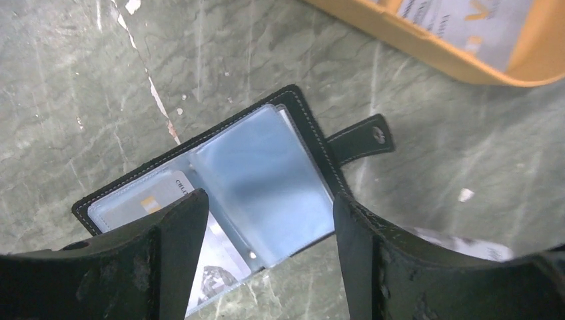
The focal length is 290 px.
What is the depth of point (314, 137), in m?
0.178
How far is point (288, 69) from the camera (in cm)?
17.1
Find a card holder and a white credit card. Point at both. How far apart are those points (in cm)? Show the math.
Card holder: at (264, 161), depth: about 17.5 cm
White credit card: at (477, 25), depth: about 16.2 cm
Offset in the image plane: about 14.4 cm
Depth offset = 17.5 - 16.2 = 1.3 cm
Distance = sqrt(offset in the image plane^2 + depth offset^2) = sqrt(14.4^2 + 1.3^2) = 14.5 cm
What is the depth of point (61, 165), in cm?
17.5
